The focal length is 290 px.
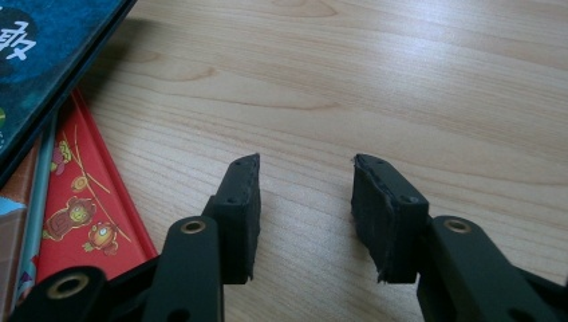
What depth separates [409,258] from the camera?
0.232 feet

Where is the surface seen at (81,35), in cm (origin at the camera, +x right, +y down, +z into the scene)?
(-8.6, -5.3, 12.3)

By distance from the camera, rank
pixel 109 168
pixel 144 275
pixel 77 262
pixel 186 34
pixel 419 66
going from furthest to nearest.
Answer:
1. pixel 186 34
2. pixel 419 66
3. pixel 109 168
4. pixel 77 262
5. pixel 144 275

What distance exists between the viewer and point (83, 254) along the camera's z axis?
3.87 inches

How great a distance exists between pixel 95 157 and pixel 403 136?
127 mm

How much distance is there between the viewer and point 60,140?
0.121 metres

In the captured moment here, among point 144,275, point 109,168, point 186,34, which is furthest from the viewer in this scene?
point 186,34

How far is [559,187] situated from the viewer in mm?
109

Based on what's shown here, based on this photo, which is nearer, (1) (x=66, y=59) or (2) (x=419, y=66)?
(1) (x=66, y=59)

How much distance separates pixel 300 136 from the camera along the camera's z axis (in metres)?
0.127

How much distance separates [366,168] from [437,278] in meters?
0.033

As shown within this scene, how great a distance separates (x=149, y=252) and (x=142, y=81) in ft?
0.296

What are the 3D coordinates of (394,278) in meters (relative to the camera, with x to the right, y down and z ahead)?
(0.028, 0.029, 0.072)

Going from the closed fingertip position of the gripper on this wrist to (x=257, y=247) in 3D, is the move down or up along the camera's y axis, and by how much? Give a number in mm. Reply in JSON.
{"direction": "down", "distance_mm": 25}

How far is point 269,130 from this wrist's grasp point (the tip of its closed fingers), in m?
0.030

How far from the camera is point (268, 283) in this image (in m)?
0.101

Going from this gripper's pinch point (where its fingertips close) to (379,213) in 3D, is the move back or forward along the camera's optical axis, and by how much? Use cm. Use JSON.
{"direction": "back", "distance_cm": 3.9}

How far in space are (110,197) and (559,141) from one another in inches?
6.98

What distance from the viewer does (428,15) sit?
6.14 inches

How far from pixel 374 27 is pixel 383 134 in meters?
0.067

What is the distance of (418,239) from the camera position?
0.226 feet

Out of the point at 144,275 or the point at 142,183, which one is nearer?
the point at 144,275

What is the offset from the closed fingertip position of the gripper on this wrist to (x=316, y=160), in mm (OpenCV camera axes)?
(5, -7, 9)

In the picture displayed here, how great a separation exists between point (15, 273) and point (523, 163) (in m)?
0.182

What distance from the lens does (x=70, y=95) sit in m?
0.133

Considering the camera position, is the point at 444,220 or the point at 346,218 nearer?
the point at 444,220

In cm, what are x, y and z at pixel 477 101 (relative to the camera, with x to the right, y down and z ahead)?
(8.6, -2.6, 12.9)
